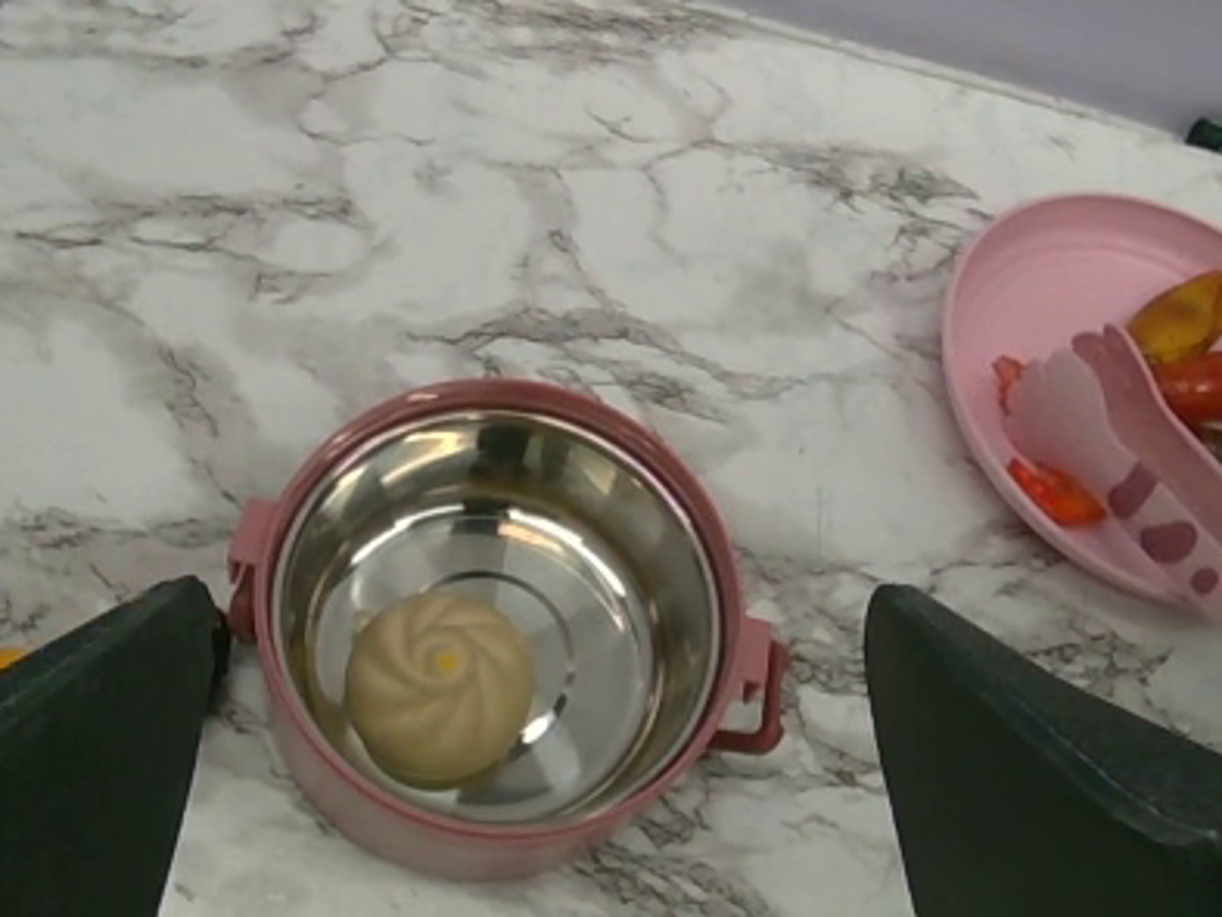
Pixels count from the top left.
[request] Claim one says the cream ball is the smaller object; claim two says the lunch box tier is the smaller object. Which is right, claim two or claim one?
[reply] Claim one.
[request] Shooting from very close at one fixed distance, which of the lunch box tier or the cream ball would need more photos stitched together to cover all of it?
[reply] The lunch box tier.
[request] Which of the lunch box tier or the cream ball has the larger y coordinate if y increases upward in the image?
[reply] The cream ball.
